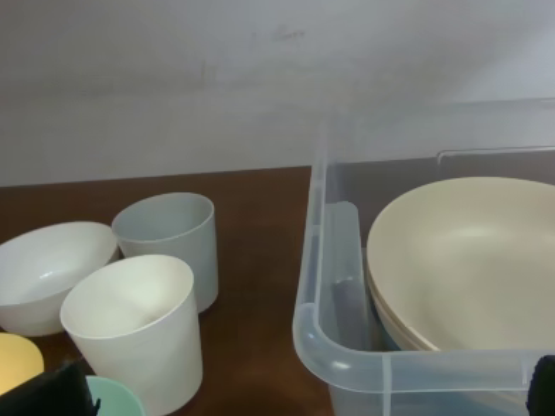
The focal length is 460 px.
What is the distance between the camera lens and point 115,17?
1.884 ft

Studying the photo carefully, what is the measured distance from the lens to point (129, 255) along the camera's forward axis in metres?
0.347

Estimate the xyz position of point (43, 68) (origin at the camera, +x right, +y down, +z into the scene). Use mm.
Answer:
(-296, -177, 613)

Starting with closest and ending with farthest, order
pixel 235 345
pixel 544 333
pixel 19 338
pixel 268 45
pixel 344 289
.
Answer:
pixel 344 289 → pixel 544 333 → pixel 19 338 → pixel 235 345 → pixel 268 45

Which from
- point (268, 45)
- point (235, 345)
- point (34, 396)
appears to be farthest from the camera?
point (268, 45)

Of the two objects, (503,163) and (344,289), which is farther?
(503,163)

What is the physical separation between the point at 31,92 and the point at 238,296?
429mm

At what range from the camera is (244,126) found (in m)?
0.619

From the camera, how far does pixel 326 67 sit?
57.2 cm

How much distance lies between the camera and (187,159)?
0.650 m

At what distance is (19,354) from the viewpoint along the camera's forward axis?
31.2 centimetres

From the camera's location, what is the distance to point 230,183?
24.25 inches

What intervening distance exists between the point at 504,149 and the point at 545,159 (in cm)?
3.6

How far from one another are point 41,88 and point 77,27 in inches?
3.85

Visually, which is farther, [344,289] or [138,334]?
[138,334]

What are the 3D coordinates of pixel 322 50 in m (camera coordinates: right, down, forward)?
(0.055, -0.192, 0.563)

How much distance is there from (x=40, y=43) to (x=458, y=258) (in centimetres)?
55.8

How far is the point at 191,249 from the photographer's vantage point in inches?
13.76

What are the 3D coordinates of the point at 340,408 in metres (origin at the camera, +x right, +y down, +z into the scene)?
(0.019, 0.059, 0.133)

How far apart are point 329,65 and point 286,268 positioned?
0.276 m

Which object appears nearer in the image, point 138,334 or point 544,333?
point 138,334

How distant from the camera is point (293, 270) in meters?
0.428

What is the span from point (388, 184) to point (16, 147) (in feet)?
1.784
